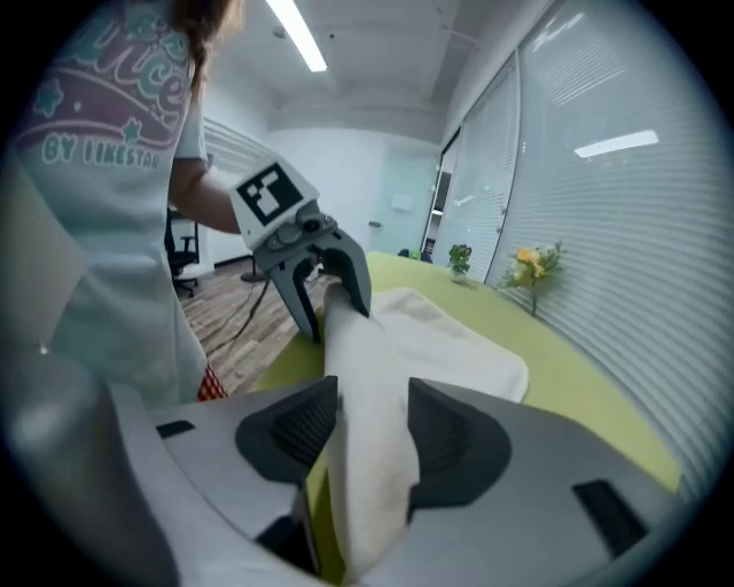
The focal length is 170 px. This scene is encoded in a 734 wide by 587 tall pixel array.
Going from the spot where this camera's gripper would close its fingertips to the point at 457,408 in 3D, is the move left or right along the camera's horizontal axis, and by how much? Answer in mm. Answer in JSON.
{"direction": "right", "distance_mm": 41}

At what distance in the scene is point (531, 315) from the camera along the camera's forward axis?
436 millimetres

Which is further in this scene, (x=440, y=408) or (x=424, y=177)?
(x=424, y=177)

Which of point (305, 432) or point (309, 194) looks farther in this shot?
point (309, 194)

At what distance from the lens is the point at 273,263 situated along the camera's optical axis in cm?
17.5

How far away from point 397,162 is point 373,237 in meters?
1.232

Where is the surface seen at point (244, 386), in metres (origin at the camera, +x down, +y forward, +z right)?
(0.550, 0.819, -0.749)

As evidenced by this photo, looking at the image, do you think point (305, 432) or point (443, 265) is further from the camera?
point (443, 265)

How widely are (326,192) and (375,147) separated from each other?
1.039 metres

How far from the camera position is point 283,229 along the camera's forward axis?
0.169 m

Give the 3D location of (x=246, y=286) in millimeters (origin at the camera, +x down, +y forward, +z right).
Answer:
(-107, 1996, -1655)

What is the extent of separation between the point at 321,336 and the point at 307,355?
3.6 cm

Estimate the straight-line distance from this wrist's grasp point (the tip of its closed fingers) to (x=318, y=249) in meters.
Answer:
0.151

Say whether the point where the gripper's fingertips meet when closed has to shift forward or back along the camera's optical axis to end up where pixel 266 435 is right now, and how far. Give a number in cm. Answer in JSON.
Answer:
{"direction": "back", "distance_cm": 6.4}

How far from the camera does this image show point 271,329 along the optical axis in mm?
1375

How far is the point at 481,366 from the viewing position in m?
0.152

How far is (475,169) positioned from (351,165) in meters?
1.999

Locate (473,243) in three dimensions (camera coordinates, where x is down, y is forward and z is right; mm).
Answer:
(-310, 950, 621)

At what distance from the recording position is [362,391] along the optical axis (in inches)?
4.14

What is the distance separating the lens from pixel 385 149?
2.169m

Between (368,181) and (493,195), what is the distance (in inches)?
83.32

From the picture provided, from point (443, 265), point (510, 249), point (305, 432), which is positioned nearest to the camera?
point (305, 432)

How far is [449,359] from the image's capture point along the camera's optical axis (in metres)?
0.155

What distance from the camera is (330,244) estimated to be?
0.643ft

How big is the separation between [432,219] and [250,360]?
2.798 m

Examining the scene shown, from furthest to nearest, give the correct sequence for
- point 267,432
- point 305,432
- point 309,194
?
point 309,194, point 305,432, point 267,432

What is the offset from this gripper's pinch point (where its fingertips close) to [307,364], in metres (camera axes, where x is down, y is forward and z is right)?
(0.015, 0.050, -0.055)
